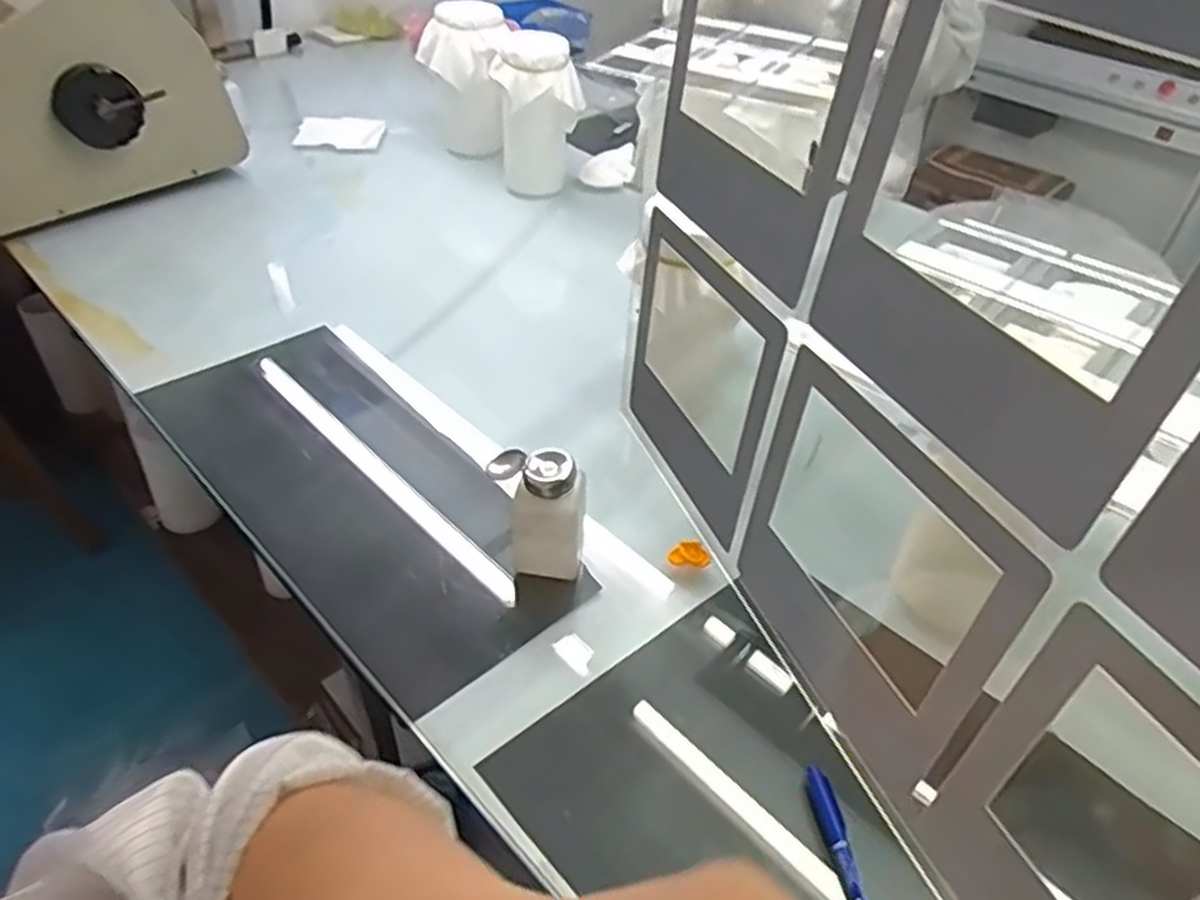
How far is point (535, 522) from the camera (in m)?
0.61
